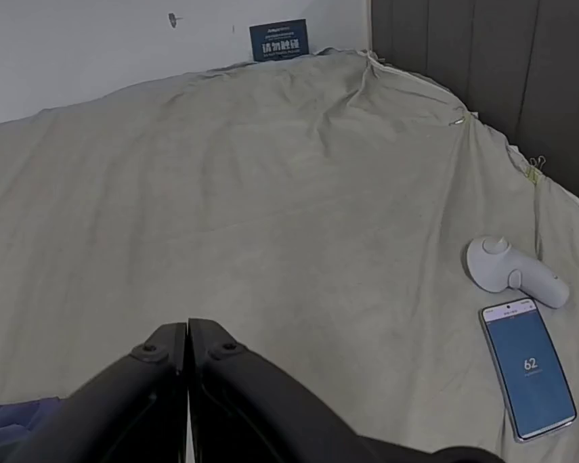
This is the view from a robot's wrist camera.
Point (220, 121) sits 75.9 cm from the camera.
Point (290, 95) sits 83.0 cm from the camera.
Point (178, 31) sits 97.8 cm from the camera.
Point (215, 93) sits 88.0 cm from the camera.
Point (370, 271) sits 45.1 cm from the camera.
Point (238, 124) sits 73.4 cm from the camera.
The camera's distance to point (452, 170) comes out to 56.0 cm.
The distance of point (238, 124) from point (290, 95) is about 17.2 cm.
